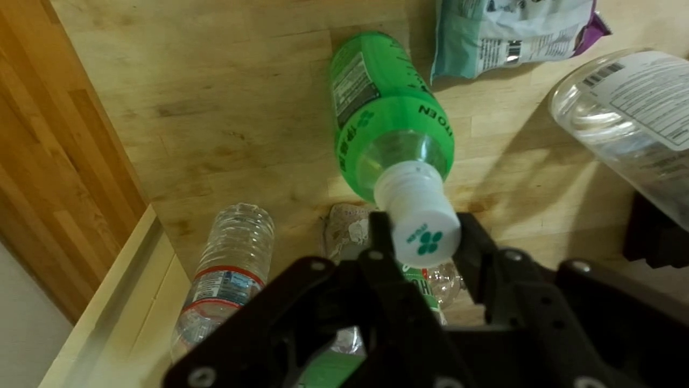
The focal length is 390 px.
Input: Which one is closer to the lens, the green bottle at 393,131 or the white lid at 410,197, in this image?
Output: The white lid is in front.
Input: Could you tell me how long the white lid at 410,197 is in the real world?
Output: About 47 millimeters.
